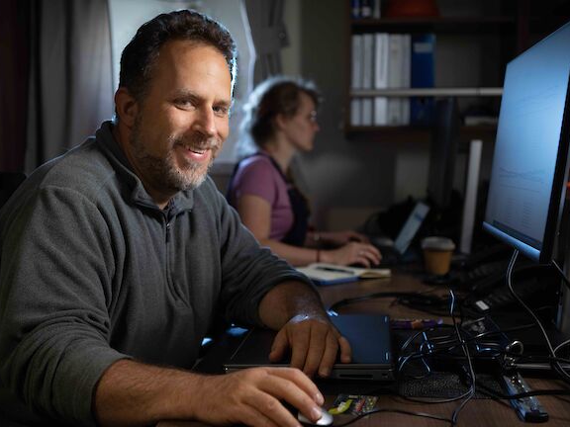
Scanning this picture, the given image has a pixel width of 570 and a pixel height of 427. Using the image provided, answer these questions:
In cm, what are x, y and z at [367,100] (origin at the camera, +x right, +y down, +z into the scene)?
(37, -50, 307)

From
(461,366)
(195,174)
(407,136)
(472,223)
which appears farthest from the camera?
(407,136)

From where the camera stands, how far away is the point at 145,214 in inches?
50.1

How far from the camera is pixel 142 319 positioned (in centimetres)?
125

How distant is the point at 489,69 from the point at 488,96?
192 mm

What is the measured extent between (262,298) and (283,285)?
51 millimetres

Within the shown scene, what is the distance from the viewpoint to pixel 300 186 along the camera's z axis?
3.33 m

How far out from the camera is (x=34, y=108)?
311 centimetres

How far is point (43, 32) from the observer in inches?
121

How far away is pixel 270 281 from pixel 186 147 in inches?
13.0

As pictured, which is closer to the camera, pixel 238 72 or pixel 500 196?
pixel 500 196

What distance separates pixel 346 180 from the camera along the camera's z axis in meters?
3.39

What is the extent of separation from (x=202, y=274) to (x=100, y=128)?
353mm

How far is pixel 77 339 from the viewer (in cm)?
95

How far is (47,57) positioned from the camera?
308cm

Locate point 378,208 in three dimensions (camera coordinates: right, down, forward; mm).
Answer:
(457, -27, 3388)

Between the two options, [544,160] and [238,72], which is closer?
[544,160]

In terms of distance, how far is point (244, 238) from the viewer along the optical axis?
1567mm

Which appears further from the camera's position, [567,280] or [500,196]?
[500,196]

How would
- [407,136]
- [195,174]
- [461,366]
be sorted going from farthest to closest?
[407,136], [195,174], [461,366]

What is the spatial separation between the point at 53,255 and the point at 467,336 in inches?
25.9

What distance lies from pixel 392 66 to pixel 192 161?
192 centimetres

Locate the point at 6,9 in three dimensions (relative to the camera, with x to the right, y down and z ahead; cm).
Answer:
(-121, -89, 301)
